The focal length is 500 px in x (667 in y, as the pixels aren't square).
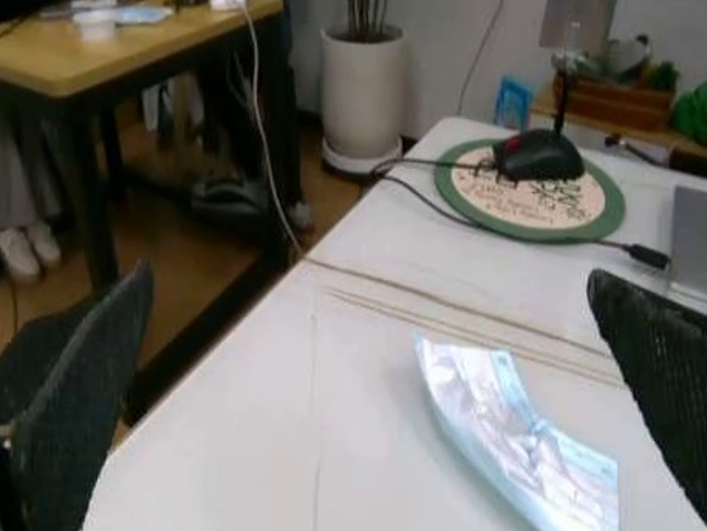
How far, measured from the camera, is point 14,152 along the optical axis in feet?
5.316

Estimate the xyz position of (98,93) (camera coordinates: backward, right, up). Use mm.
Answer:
(-1042, -550, 278)

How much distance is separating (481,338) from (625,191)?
0.304 metres

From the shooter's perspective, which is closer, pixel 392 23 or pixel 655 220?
pixel 655 220

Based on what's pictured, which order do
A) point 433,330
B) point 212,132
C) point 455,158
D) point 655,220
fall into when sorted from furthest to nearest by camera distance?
1. point 212,132
2. point 455,158
3. point 655,220
4. point 433,330

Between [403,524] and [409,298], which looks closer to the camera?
[403,524]

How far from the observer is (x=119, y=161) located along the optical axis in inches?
86.53

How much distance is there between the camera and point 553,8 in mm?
1629

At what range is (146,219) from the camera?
83.80 inches

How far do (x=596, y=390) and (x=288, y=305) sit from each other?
0.252 m

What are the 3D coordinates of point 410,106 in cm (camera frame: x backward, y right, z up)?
(-258.1, 28.7, 60.9)

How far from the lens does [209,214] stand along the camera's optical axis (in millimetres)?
1865

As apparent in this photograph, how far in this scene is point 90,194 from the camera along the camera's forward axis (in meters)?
1.075

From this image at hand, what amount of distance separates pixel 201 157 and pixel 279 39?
2.704ft

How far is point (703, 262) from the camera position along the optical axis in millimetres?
485

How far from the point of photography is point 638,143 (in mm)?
1784

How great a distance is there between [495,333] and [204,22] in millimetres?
1153

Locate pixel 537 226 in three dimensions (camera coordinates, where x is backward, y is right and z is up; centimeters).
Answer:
(-55.1, 19.6, 3.1)

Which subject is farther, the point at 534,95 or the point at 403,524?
the point at 534,95

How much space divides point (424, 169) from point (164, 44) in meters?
0.818

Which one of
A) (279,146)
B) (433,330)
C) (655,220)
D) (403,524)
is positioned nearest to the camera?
(403,524)

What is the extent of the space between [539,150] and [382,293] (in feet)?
0.943

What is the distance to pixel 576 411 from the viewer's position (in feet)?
1.230
